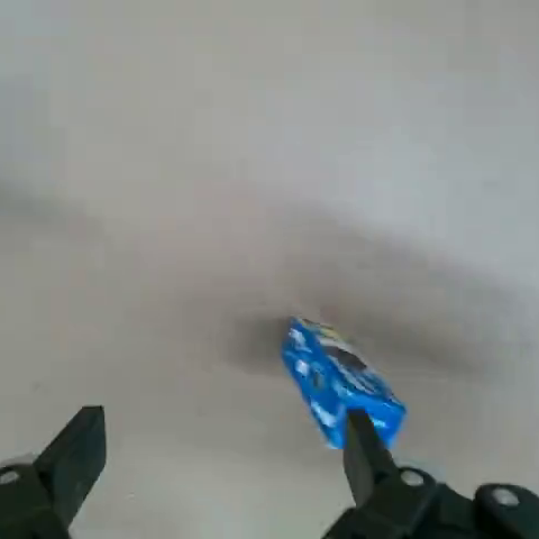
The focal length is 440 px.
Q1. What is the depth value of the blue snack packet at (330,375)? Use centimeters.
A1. 39.5 centimetres.

